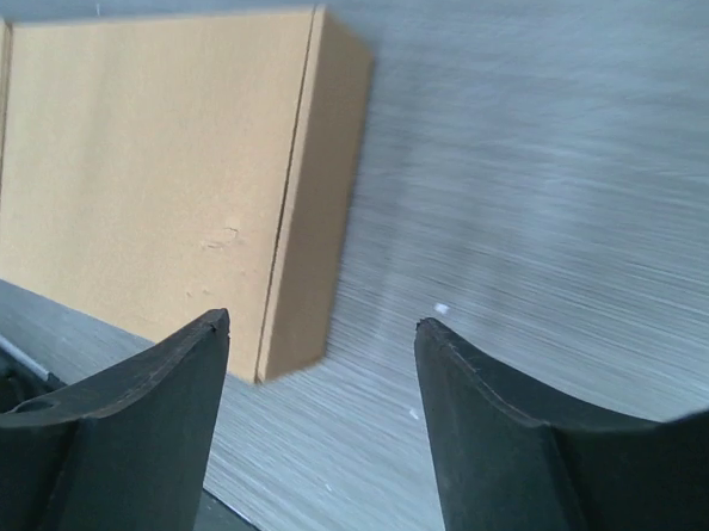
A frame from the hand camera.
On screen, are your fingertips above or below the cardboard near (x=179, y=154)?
below
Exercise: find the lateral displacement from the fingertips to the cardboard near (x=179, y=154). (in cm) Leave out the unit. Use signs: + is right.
-7.9
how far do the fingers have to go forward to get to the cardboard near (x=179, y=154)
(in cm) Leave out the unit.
12.9
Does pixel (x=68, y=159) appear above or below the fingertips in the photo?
above
